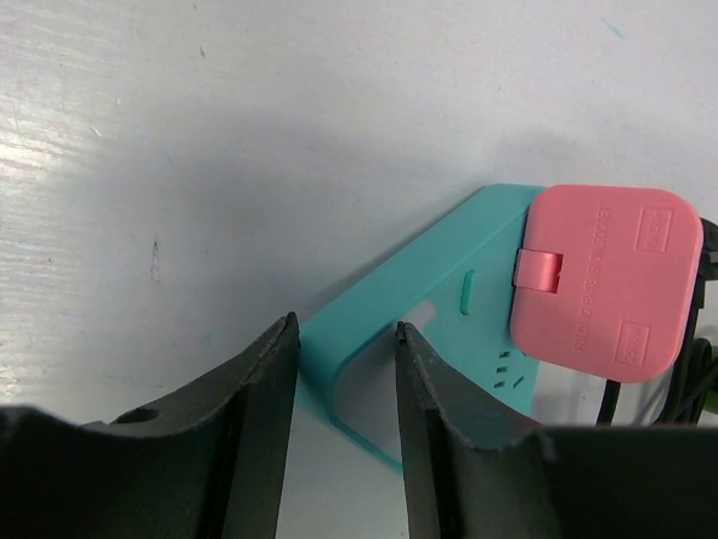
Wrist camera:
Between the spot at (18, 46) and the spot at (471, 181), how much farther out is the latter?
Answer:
7.7cm.
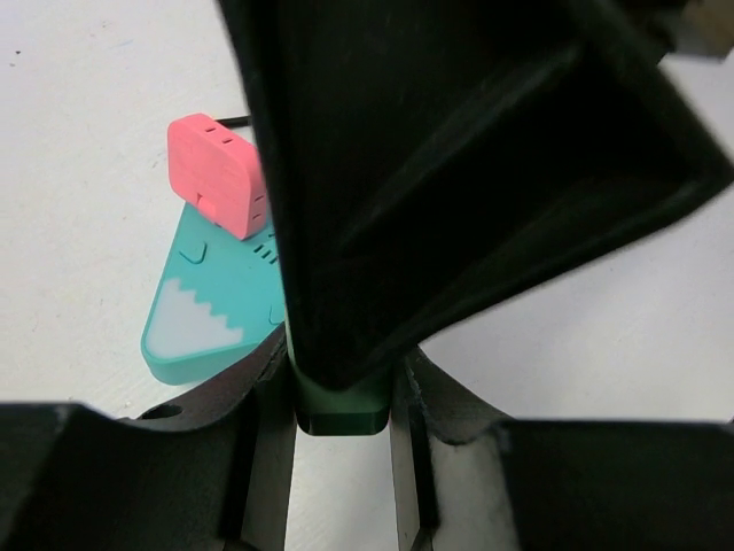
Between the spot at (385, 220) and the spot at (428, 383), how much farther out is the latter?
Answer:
2.6cm.
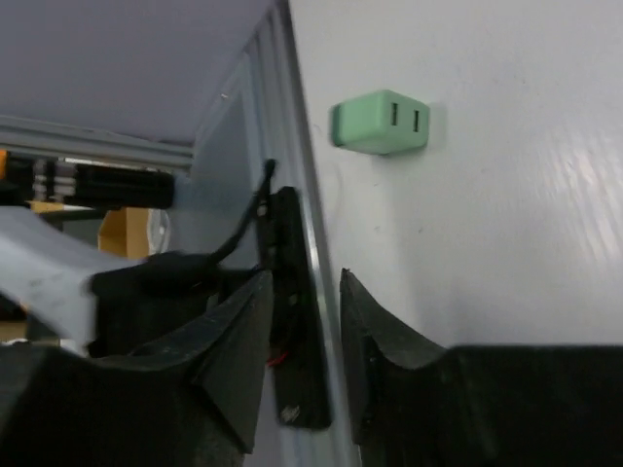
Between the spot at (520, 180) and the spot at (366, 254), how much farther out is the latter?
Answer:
8.6cm.
